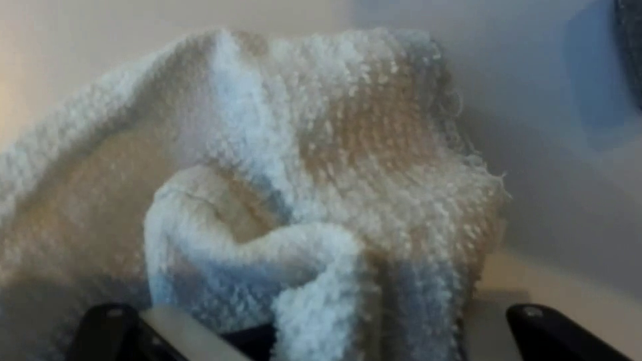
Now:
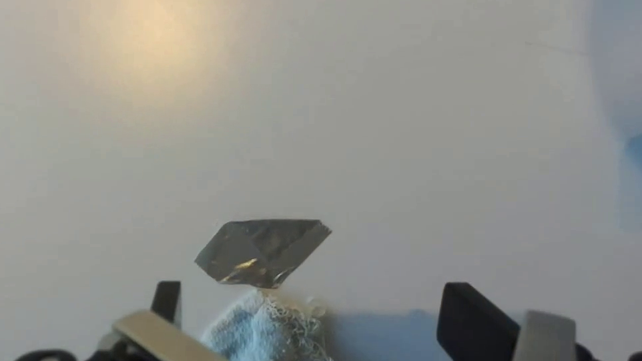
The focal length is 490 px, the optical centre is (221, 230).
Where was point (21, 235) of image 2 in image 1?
out of view
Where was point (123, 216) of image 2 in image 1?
out of view
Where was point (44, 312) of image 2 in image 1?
out of view
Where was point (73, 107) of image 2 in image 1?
out of view
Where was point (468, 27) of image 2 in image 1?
out of view
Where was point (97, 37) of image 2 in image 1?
out of view
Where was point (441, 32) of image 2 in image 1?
out of view
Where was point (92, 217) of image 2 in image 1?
out of view
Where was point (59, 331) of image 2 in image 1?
out of view
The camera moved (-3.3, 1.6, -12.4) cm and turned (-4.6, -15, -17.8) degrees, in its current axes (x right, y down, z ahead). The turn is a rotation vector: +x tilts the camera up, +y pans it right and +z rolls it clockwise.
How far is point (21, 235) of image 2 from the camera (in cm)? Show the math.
Same point in image 1: out of view, so can't triangulate
Depth: about 28.1 cm
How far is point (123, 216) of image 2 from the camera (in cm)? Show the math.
Same point in image 1: out of view, so can't triangulate
Depth: about 27.5 cm
